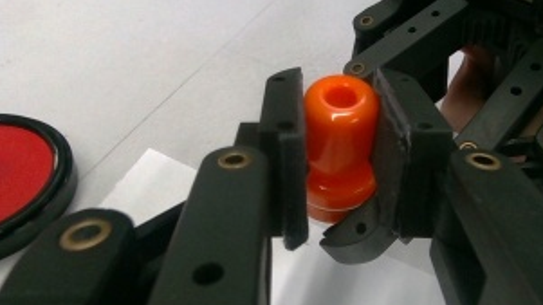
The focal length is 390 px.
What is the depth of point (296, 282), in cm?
15.7
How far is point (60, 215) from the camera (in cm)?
15.7
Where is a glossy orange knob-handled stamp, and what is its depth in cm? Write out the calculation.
Location: (340, 98)
Opposite edges: (341, 74), (341, 217)
Apparent size = 217 - 74 = 143 px
Actual size ~ 3.6 cm
Distance = focal length * actual size / apparent size = 390 * 3.6 / 143 = 9.8 cm
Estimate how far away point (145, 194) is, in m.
0.170
